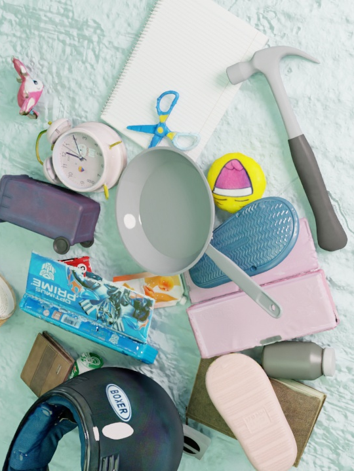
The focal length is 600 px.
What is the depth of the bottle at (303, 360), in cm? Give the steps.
Endpoints: (262, 359), (335, 362)
Real span: about 11.5 cm
Span in the image = sqrt((335 - 262)^2 + (362 - 359)^2) = 73 px
Depth = focal length * real span / span in the image = 600 * 11.5 / 73 = 94.5 cm
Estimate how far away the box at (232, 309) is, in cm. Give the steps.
Endpoints: (188, 318), (324, 272)
Real span: about 22.4 cm
Span in the image = sqrt((324 - 188)^2 + (318 - 272)^2) = 144 px
Depth = focal length * real span / span in the image = 600 * 22.4 / 144 = 93.3 cm
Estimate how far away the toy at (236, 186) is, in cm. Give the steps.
Endpoints: (212, 193), (260, 166)
Real span: about 8.4 cm
Span in the image = sqrt((260 - 212)^2 + (193 - 166)^2) = 55 px
Depth = focal length * real span / span in the image = 600 * 8.4 / 55 = 91.6 cm
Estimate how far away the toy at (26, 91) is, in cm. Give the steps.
Endpoints: (17, 58), (24, 115)
Real span: about 9.5 cm
Span in the image = sqrt((24 - 17)^2 + (115 - 58)^2) = 57 px
Depth = focal length * real span / span in the image = 600 * 9.5 / 57 = 100.0 cm
